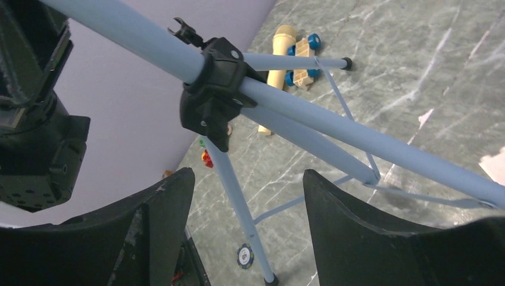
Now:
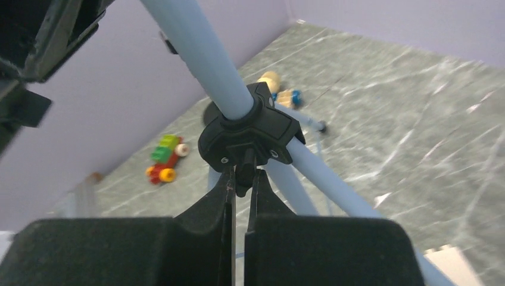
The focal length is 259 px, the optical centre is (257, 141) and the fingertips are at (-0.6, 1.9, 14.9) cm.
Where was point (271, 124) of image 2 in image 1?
[221, 74]
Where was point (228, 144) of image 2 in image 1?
[196, 106]
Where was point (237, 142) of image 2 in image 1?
[202, 102]
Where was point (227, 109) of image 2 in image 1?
[185, 75]
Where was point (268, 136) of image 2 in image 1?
[219, 87]
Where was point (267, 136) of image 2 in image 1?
[219, 87]
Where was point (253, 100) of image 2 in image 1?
[204, 58]
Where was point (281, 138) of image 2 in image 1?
[231, 84]
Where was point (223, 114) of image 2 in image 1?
[184, 81]
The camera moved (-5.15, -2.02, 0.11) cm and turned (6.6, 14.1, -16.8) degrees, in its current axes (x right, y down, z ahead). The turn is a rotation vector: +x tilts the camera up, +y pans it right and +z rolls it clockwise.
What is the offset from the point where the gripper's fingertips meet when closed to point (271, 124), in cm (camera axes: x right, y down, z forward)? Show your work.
Match in image 1: (221, 74)
Lens distortion: small
Corrected for the turn = (221, 74) rotated by (-6.6, -14.1, 16.8) degrees = (173, 85)
Shift in x = 173 - 271 = -98 px
Pixels from centre = 173 - 257 = -84 px
Depth = (focal length * move right - pixels from centre * move ahead) / shift = (259 * (-5.15) - (-84) * 0.11) / (-98) = (-1333.85 - (-9.24)) / (-98) = -1324.61 / (-98) = 13.5 cm
Right of the camera = (x - centre x) * depth / focal length = (271 - 257) * 13.5 / 259 = 0.7 cm
Down from the camera = (y - centre y) * depth / focal length = (124 - 141) * 13.5 / 259 = -0.9 cm
Offset = (right, down, depth) - fingertips = (0.7, -0.9, 13.5) - (-0.6, 1.9, 14.9) = (1.3, -2.8, -1.4) cm
Would the fingertips close on that exact spot? no
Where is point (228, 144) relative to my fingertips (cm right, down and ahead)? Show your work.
Match in image 1: (196, 106)
Lens distortion: small
Corrected for the turn = (196, 106) rotated by (-6.6, -14.1, 16.8) degrees = (135, 107)
Shift in x = 135 - 228 = -93 px
Pixels from centre = 135 - 257 = -122 px
Depth = (focal length * move right - pixels from centre * move ahead) / shift = (259 * (-5.15) - (-122) * 0.11) / (-93) = (-1333.85 - (-13.42)) / (-93) = -1320.43 / (-93) = 14.2 cm
Right of the camera = (x - centre x) * depth / focal length = (228 - 257) * 14.2 / 259 = -1.6 cm
Down from the camera = (y - centre y) * depth / focal length = (144 - 141) * 14.2 / 259 = 0.2 cm
Offset = (right, down, depth) - fingertips = (-1.6, 0.2, 14.2) - (-0.6, 1.9, 14.9) = (-1.0, -1.7, -0.7) cm
Would the fingertips close on that exact spot? maybe
